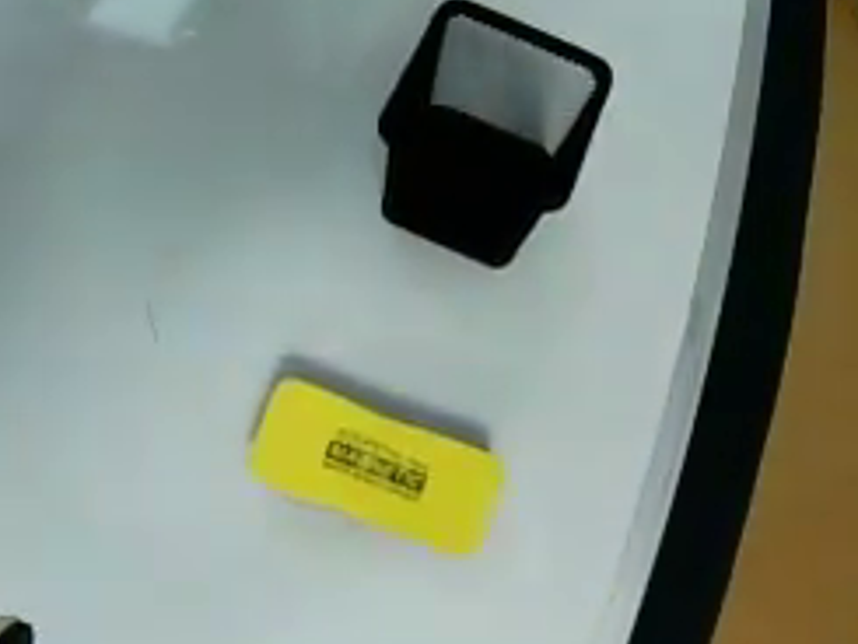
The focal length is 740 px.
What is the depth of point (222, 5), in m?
0.389
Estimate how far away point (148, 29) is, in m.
0.380
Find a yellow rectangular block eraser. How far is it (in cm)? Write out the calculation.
Location: (421, 484)
Opposite edges: (259, 424), (492, 511)
Size in the image = √((492 − 259)² + (511 − 424)²) = 249 px
Actual size ≈ 11.0 cm
Distance from the camera = focal length × actual size ÷ size in the image = 740 × 11.0 ÷ 249 = 32.7 cm
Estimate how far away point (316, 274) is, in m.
0.361
